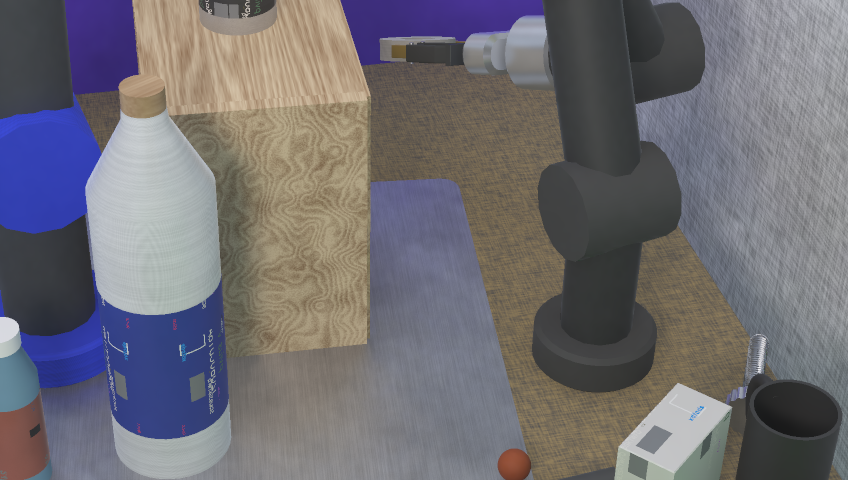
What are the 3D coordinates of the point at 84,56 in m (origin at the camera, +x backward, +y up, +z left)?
(-1.675, 0.188, 0.348)

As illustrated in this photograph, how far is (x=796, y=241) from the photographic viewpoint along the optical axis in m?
1.472

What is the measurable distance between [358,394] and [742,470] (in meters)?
0.307

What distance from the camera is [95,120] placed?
64.02 inches

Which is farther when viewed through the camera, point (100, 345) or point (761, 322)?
point (761, 322)

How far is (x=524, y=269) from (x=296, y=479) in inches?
12.85

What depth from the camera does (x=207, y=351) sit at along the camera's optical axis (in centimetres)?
116.4

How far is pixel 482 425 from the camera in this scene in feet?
4.166

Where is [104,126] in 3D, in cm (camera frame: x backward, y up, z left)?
(-161.7, 11.2, 31.6)

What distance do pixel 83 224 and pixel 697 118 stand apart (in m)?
0.682

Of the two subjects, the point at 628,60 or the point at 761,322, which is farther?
the point at 761,322

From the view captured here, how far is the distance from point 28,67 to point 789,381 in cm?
59.1

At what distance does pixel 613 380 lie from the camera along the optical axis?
4.252ft

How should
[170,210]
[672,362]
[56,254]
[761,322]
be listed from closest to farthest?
[170,210], [56,254], [672,362], [761,322]

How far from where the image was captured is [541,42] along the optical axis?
1377 millimetres

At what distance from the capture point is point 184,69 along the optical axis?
124.5 centimetres

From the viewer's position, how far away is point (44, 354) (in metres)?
1.274
